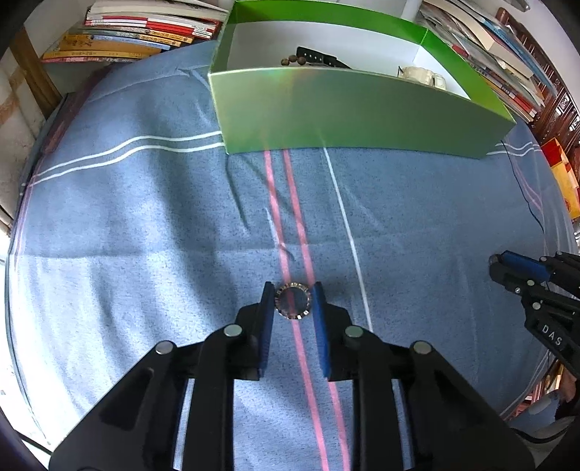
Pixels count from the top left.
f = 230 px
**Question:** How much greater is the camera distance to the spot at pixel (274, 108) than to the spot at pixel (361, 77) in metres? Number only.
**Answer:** 0.022

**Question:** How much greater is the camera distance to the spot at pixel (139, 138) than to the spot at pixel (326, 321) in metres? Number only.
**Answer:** 0.073

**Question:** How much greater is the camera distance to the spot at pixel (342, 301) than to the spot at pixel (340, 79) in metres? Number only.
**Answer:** 0.028

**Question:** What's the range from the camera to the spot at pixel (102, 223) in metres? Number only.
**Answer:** 0.137

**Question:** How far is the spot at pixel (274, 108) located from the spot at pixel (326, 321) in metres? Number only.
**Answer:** 0.122

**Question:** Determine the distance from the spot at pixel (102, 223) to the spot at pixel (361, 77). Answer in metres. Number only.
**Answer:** 0.212

